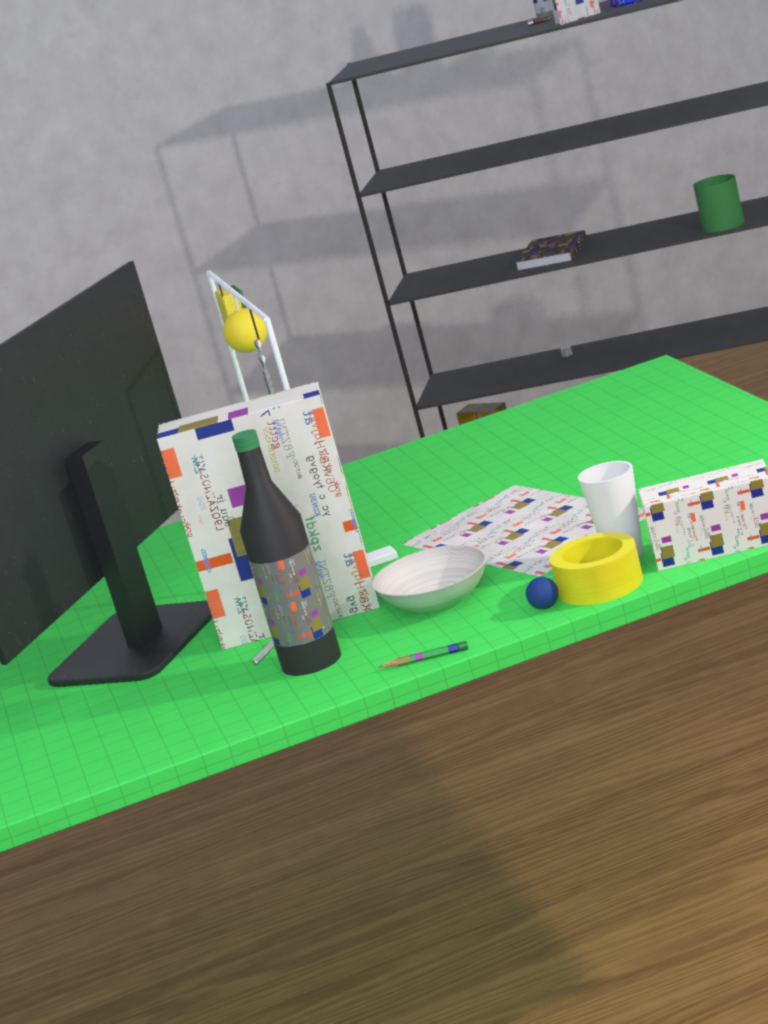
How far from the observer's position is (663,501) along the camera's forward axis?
247.2 cm

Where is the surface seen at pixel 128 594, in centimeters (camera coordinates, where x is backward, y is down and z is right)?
(-266.0, 10.7, -33.0)

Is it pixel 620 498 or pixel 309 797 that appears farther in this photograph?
pixel 309 797

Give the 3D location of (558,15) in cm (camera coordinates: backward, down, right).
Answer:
(-398.3, -96.1, 33.8)

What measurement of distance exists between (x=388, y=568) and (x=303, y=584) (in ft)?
0.673

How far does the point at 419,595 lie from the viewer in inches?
99.06

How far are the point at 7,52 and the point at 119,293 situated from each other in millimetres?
1992

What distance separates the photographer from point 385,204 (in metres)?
4.390

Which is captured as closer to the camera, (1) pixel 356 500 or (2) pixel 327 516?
(2) pixel 327 516

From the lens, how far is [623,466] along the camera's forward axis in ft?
8.393

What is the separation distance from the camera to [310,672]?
248.2cm

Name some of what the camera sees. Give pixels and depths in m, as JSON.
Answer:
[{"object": "bowl", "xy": [431, 578], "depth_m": 2.638}]

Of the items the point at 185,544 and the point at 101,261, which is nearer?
the point at 185,544

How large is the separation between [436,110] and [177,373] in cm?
97.8

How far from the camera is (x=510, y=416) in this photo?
10.611 feet

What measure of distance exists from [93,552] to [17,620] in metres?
0.194

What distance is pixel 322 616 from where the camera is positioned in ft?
8.123

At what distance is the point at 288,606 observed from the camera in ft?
8.050
